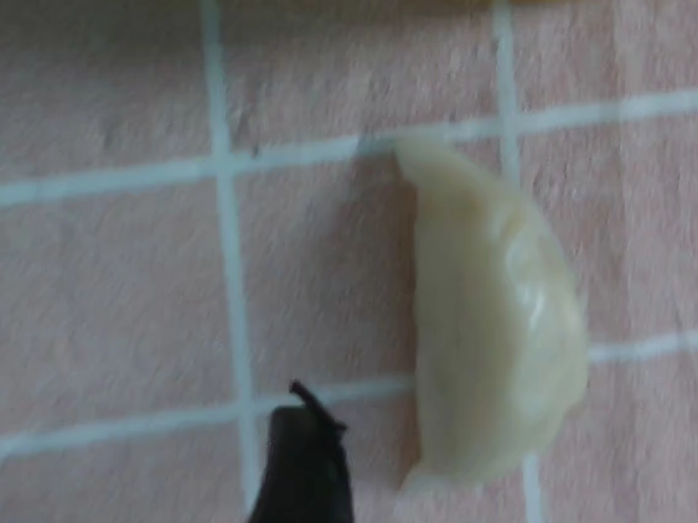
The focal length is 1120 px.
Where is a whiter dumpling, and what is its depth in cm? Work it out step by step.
Location: (497, 306)
Edges: (490, 173), (500, 474)
Apparent size = sqrt((500 - 490)^2 + (474 - 173)^2) = 301 px
Physical size: about 5.3 cm
Distance from the camera = focal length * physical size / apparent size = 1120 * 5.3 / 301 = 19.7 cm
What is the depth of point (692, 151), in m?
0.201
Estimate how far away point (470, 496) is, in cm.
20.1
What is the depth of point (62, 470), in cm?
18.9
